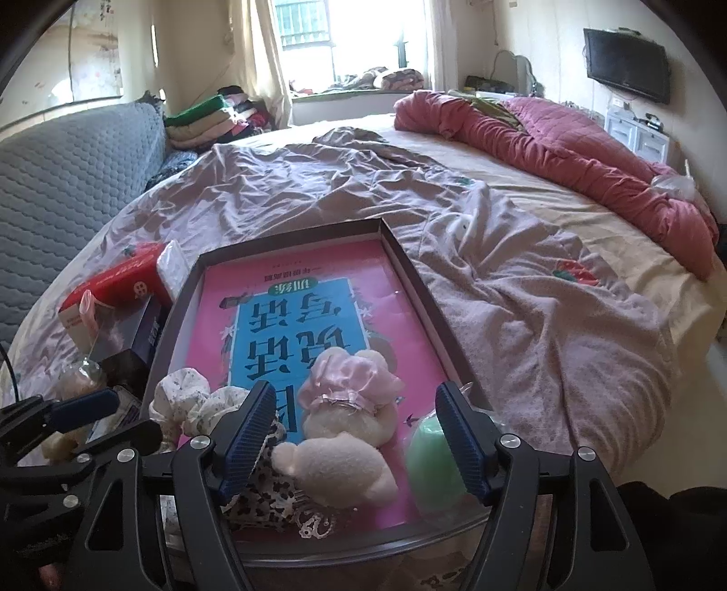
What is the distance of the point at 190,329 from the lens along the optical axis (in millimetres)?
240

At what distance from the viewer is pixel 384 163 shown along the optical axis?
0.573m

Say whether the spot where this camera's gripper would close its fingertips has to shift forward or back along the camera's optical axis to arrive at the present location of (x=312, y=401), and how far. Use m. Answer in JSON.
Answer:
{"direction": "forward", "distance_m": 0.022}

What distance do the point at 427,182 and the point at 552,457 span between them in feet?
1.551

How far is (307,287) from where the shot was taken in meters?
0.275

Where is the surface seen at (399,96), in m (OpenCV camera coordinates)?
(0.438, -2.277, 2.309)

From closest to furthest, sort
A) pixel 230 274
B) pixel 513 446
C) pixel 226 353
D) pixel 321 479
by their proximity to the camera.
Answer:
pixel 513 446 → pixel 321 479 → pixel 226 353 → pixel 230 274

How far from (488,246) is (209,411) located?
1.045ft

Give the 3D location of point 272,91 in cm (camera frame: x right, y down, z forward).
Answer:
(-76.3, -196.3, 185.3)

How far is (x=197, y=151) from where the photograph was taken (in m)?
1.377

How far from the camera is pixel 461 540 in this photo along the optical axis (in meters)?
0.121

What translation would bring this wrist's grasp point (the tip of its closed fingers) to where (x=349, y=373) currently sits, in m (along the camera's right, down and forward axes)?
(-0.006, -0.001, 0.029)

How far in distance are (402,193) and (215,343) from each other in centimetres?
37.7

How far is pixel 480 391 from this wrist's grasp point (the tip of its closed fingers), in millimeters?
72

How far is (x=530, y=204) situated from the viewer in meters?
0.406

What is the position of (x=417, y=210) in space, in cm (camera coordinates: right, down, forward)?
(8.5, -14.4, 37.8)

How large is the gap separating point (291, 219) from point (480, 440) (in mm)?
354

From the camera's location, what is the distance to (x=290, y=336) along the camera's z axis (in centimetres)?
22.8

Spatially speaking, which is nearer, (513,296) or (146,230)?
(513,296)

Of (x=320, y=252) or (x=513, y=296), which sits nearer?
(x=513, y=296)

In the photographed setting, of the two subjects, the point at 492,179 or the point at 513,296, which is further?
the point at 492,179

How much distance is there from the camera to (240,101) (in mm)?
1712

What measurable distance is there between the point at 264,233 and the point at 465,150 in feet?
2.341

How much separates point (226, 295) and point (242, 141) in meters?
1.539

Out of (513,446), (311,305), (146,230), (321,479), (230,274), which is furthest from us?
(146,230)

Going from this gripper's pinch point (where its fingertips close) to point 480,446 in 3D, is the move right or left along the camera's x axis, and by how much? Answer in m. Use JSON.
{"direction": "right", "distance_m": 0.035}

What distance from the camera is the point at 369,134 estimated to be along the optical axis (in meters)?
0.805
